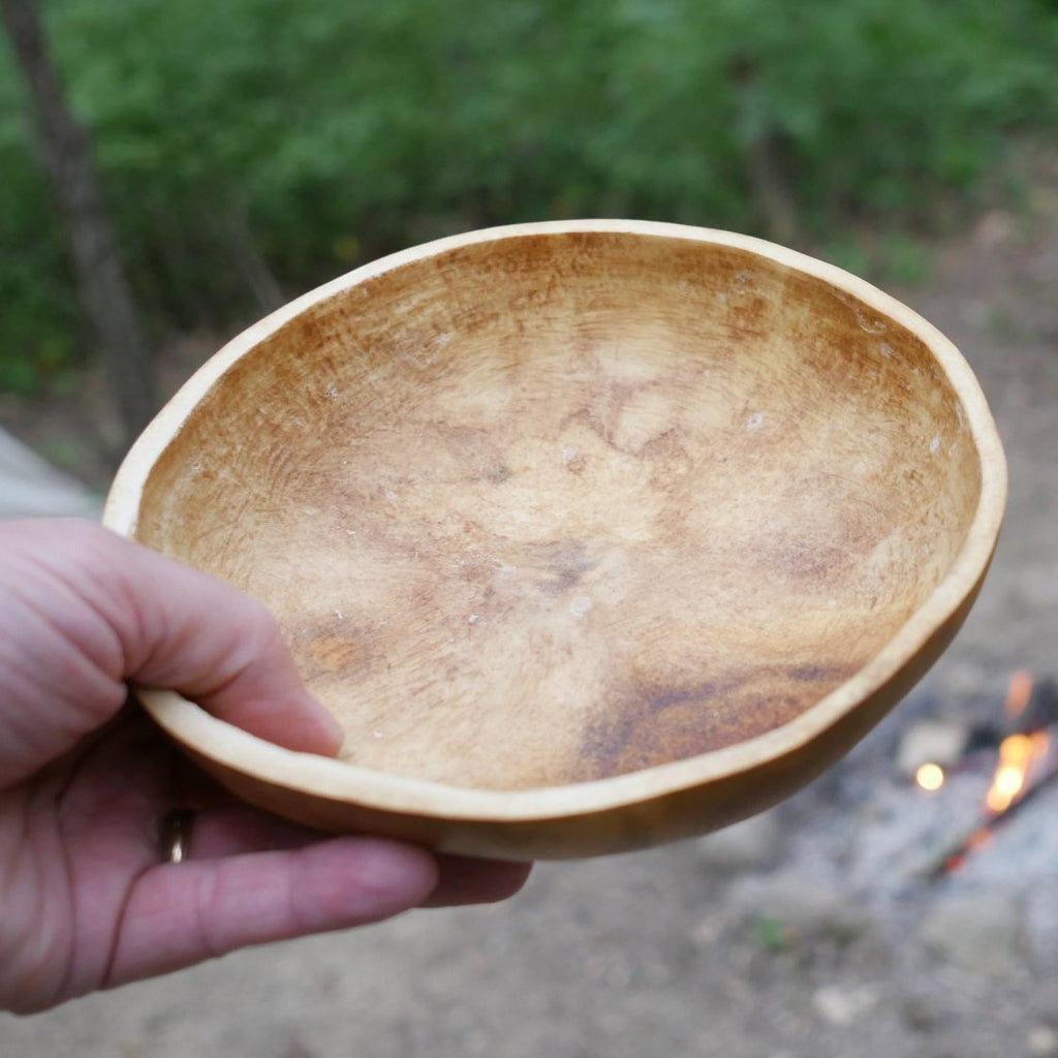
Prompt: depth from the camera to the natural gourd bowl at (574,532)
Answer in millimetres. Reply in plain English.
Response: Somewhere near 377 millimeters.

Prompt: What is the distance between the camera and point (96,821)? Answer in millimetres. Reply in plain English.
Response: Roughly 349 millimeters from the viewpoint.

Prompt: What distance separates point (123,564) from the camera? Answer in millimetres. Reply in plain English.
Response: It's about 303 millimeters away.

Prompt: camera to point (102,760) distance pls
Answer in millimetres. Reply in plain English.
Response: About 355 millimeters from the camera.

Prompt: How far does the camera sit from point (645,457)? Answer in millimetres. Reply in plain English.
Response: About 385 millimeters from the camera.

